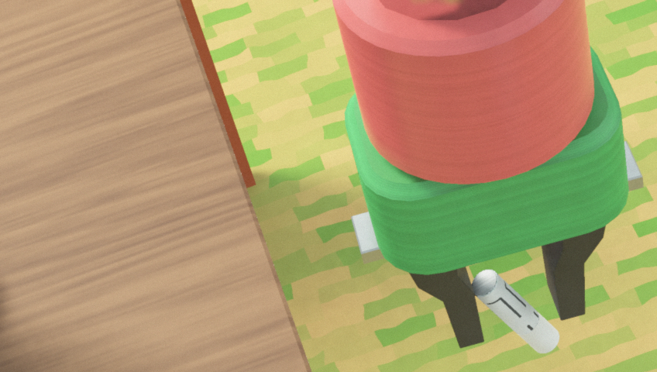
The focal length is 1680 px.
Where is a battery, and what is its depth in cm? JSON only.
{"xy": [515, 311], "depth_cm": 57.4}
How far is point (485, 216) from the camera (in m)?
0.50
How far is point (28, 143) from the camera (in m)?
0.89
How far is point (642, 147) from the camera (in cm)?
176.2
